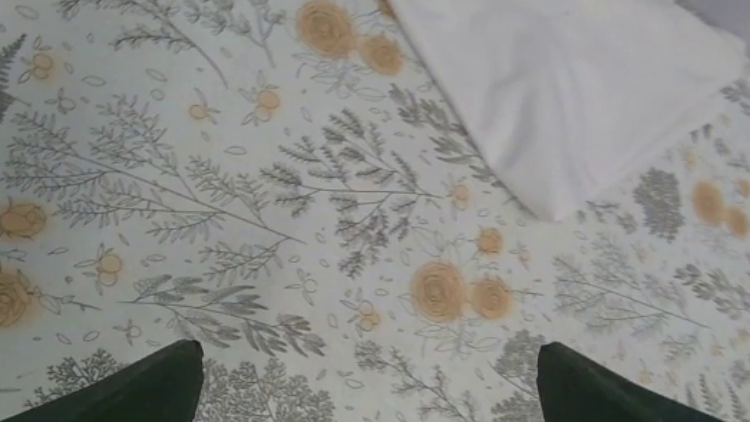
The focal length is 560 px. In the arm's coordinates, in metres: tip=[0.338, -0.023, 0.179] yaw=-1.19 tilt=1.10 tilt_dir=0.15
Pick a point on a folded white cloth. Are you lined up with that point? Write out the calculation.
Folded white cloth: at (549, 59)
Where the gripper would land if lowered vertically: (242, 366)
Error right in the picture: about 0.211 m
Error up in the picture: about 0.225 m
Picture right, in the arm's axes = (cos(yaw), sin(yaw)) = (cos(-1.19), sin(-1.19)) = (0.372, -0.928)
Picture up, in the arm's axes = (-sin(yaw), cos(yaw)) = (0.928, 0.372)
Move = error right * picture right + error up * picture up = 0.211 * (0.372, -0.928) + 0.225 * (0.928, 0.372) = (0.287, -0.112) m
New position = tip + move = (0.338, -0.023) + (0.287, -0.112) = (0.625, -0.135) m
Length of the move = sqrt(0.287^2 + (-0.112)^2) = 0.308 m
Lined up (within 0.02 m)? 0.308 >= 0.02, so no
